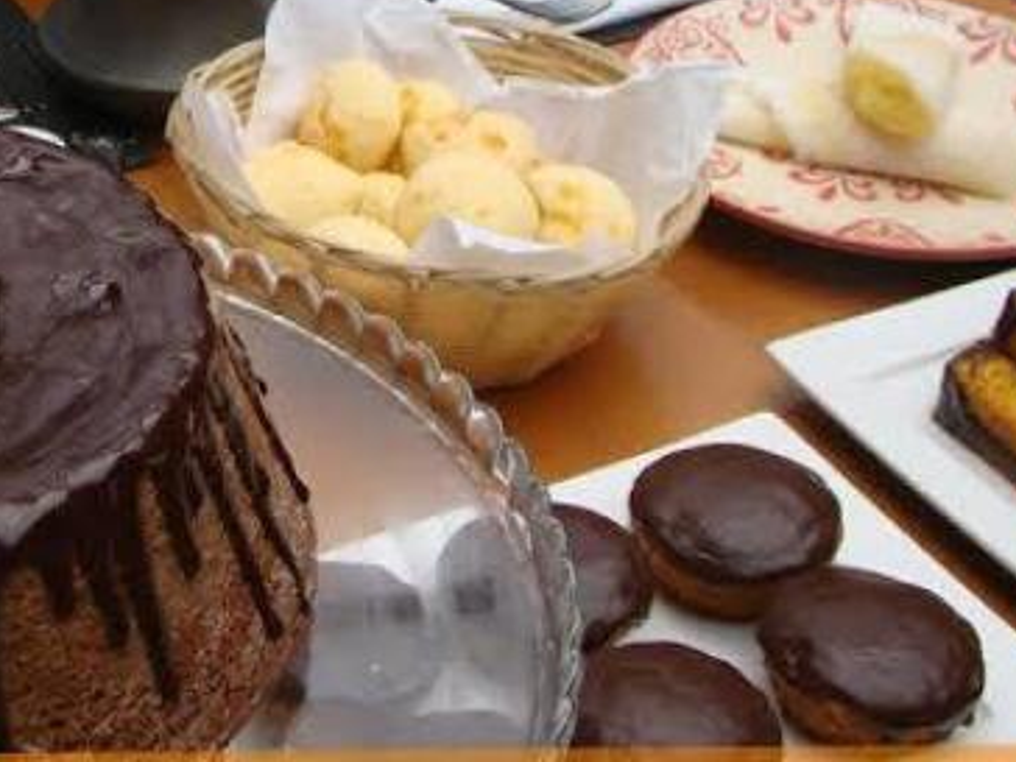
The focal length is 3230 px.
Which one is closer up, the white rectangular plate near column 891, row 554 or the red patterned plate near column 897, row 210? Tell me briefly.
The white rectangular plate.
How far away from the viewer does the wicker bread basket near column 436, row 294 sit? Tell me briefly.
115 centimetres, roughly.
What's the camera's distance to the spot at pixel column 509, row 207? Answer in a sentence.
I'd estimate 119 centimetres.
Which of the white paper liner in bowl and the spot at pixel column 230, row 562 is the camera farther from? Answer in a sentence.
The white paper liner in bowl sits farther back.
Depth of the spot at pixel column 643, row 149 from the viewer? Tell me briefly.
Looks like 124 centimetres.
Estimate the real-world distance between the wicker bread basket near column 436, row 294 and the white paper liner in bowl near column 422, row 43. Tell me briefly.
Roughly 17 centimetres in a straight line.
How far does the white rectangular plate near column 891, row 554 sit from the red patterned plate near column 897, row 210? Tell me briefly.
approx 22 centimetres
